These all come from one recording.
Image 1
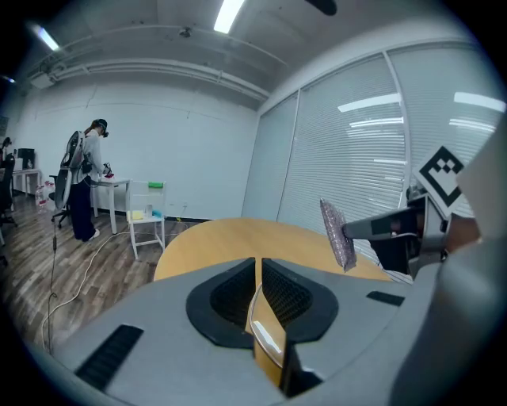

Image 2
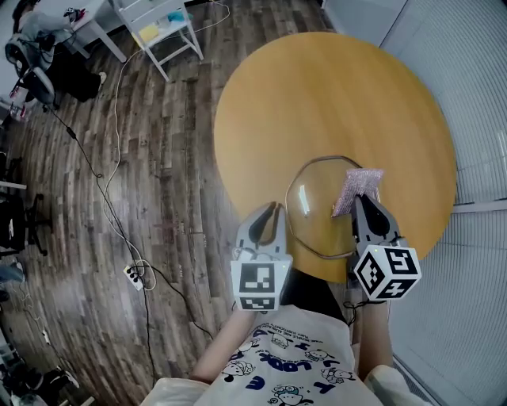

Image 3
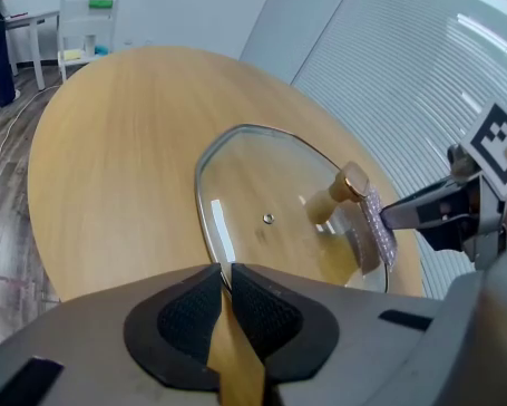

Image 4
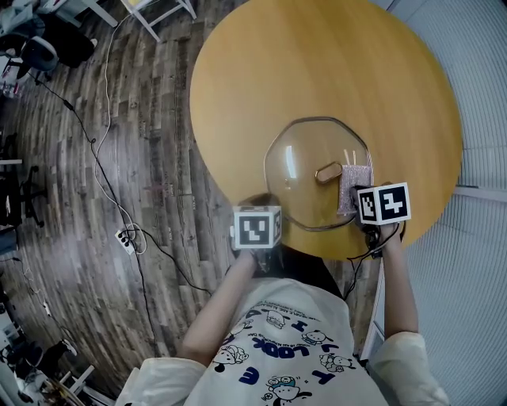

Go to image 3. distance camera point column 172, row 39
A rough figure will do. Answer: 1224 mm
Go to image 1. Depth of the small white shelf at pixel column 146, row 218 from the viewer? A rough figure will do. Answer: 1022 mm
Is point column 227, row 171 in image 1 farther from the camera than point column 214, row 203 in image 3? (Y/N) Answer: Y
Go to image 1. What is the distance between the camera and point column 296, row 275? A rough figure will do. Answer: 72 mm
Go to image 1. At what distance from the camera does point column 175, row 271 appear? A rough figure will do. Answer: 261 mm
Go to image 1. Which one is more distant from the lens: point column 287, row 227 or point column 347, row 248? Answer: Point column 287, row 227
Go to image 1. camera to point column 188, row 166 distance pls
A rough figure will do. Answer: 1925 mm
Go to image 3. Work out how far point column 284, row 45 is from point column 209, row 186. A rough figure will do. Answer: 1514 mm
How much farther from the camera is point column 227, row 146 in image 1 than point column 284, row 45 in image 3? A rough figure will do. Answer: 1136 mm
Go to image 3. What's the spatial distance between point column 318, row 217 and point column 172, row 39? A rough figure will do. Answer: 2303 mm
